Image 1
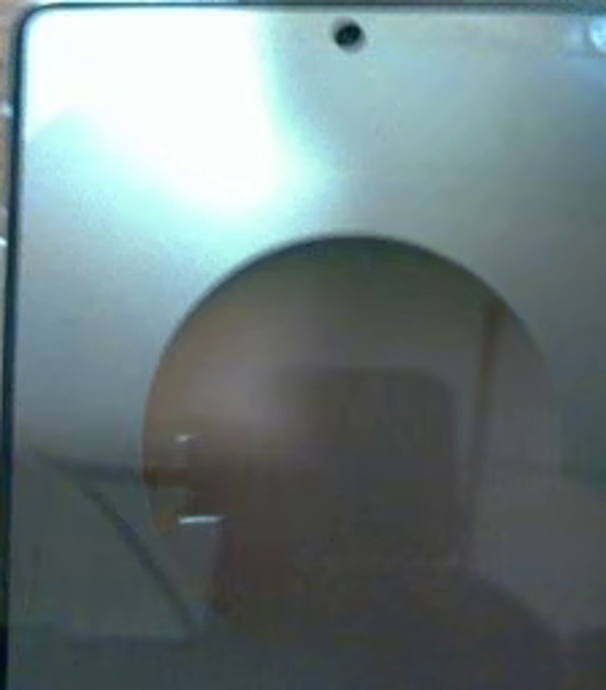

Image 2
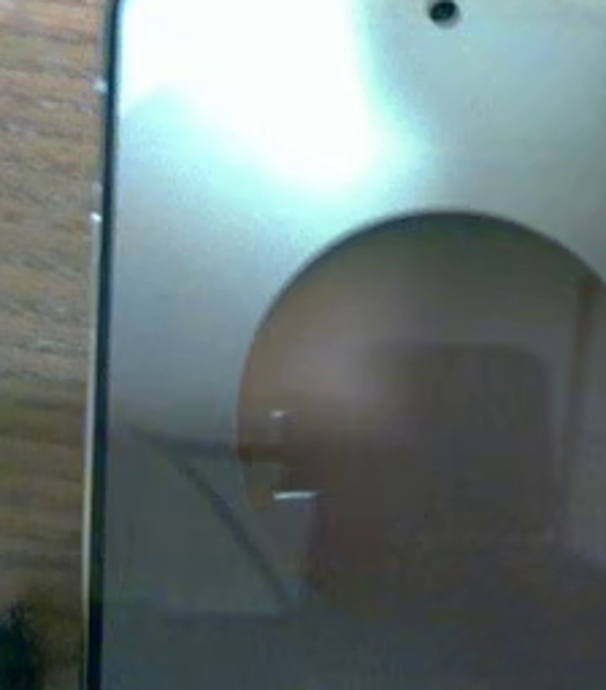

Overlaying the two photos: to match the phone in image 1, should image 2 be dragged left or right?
left

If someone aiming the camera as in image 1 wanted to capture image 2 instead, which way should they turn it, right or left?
left

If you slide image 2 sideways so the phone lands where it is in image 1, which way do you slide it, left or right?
left

